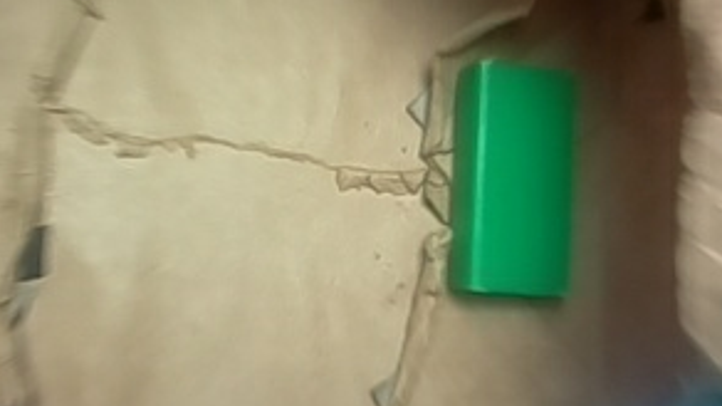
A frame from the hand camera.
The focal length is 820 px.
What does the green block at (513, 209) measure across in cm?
approximately 3.2 centimetres
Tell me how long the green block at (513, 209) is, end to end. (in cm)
approximately 6.1 centimetres
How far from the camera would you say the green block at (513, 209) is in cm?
approximately 21.5 centimetres
